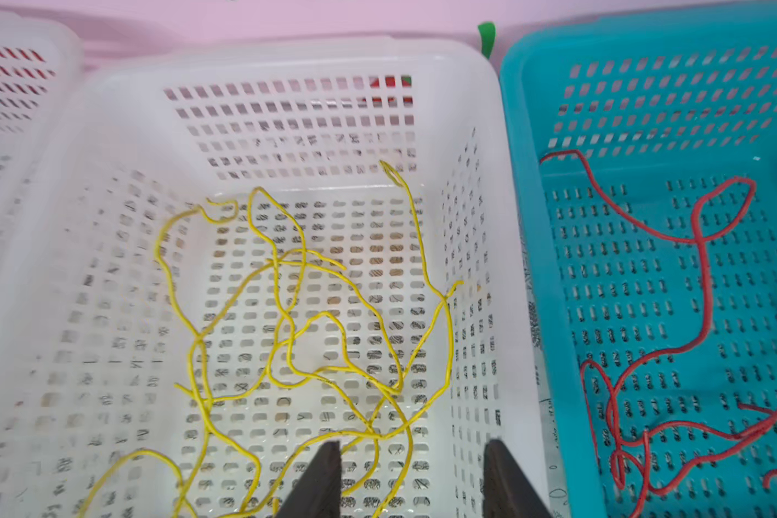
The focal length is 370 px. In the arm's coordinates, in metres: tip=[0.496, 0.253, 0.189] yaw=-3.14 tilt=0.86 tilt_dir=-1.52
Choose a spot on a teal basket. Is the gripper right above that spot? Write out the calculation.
Teal basket: at (717, 14)
Where the gripper would land: (422, 433)
Gap right in the image ≈ 0.182 m
Gap up in the image ≈ 0.217 m
Image right, in the arm's axes = (cos(yaw), sin(yaw)) = (cos(-3.14), sin(-3.14)) = (-1.000, -0.002)
Image up, in the arm's axes = (-sin(yaw), cos(yaw)) = (0.002, -1.000)
Move = gap right × image right + gap up × image up = 0.182 × (-1.000, -0.002) + 0.217 × (0.002, -1.000) = (-0.182, -0.217) m
New position = tip + move = (0.496, 0.253) + (-0.182, -0.217) = (0.314, 0.036) m
Distance to move = √((-0.182)² + (-0.217)²) = 0.283 m
Lined up (within 0.02 m)? 0.283 ≥ 0.02, so no
